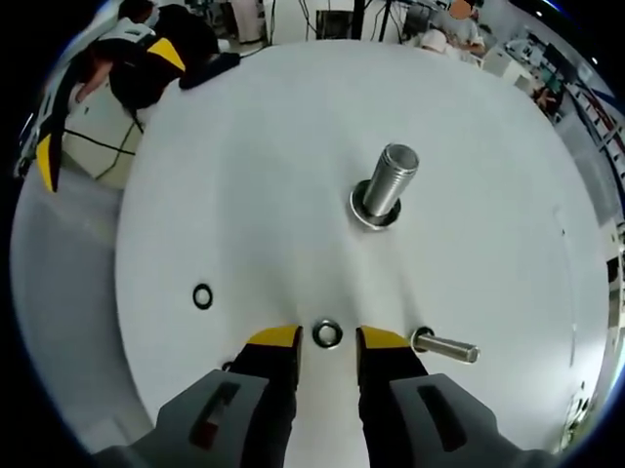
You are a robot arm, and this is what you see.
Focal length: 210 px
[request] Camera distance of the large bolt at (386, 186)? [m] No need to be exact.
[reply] 0.10
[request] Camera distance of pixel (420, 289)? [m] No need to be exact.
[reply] 0.13
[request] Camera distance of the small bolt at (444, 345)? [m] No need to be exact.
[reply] 0.08
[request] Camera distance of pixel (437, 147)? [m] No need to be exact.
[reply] 0.17
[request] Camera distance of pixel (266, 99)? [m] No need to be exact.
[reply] 0.19
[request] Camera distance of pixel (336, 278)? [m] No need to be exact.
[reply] 0.13
